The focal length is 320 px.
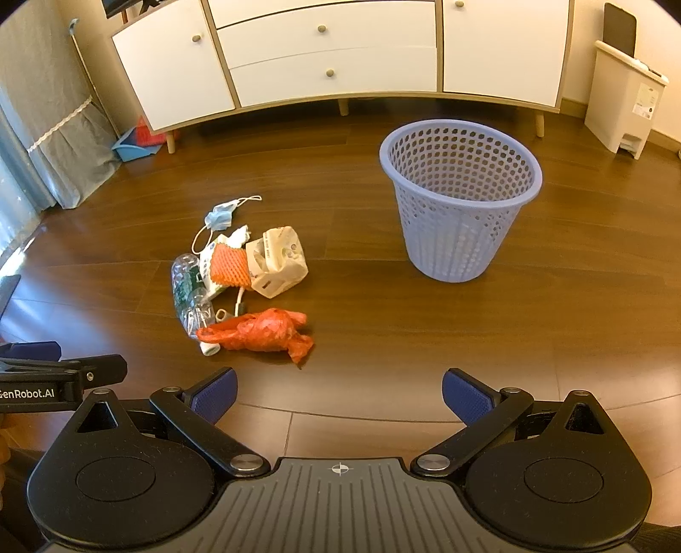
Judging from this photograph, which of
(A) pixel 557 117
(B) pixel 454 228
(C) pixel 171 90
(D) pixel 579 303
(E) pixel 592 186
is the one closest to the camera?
(B) pixel 454 228

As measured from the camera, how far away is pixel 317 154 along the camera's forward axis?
2.798 feet

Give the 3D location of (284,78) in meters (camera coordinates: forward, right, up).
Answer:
(0.806, -0.167, 0.672)

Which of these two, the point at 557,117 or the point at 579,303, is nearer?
the point at 579,303

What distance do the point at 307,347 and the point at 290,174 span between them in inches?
20.46

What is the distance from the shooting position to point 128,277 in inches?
26.02

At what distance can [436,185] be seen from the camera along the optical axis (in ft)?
1.749

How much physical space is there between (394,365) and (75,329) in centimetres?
75.2

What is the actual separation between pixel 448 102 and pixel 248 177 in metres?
0.812

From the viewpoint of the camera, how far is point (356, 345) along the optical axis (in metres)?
0.506

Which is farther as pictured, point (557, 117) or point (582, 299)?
point (557, 117)

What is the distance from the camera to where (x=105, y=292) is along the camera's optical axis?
0.643 meters

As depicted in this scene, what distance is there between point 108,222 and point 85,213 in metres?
0.226

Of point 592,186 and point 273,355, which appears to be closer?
point 273,355

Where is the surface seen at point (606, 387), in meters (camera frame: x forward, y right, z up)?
(0.395, 0.470, -0.159)

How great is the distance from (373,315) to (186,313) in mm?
318

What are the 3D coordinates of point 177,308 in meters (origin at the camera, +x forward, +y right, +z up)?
(0.509, -0.282, -0.020)

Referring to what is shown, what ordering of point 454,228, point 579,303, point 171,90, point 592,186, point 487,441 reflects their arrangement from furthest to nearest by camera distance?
point 171,90 > point 592,186 > point 579,303 > point 454,228 > point 487,441

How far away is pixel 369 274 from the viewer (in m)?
0.583

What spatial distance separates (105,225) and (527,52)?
141.4 cm

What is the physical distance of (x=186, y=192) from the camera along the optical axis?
0.833m

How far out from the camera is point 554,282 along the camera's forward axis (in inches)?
20.72

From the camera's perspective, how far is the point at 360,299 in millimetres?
553
